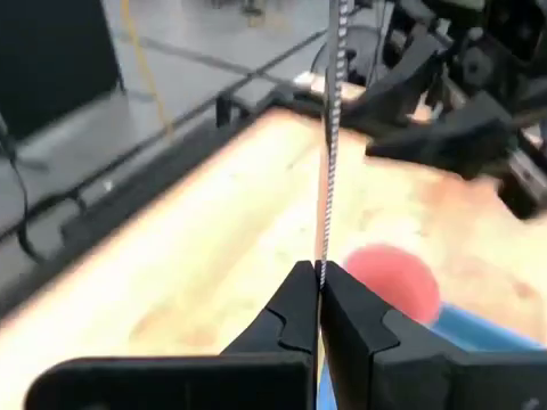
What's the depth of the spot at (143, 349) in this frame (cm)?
36.0
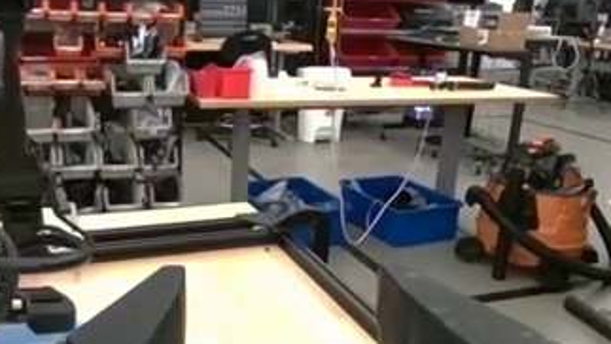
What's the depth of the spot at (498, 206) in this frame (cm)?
279.9
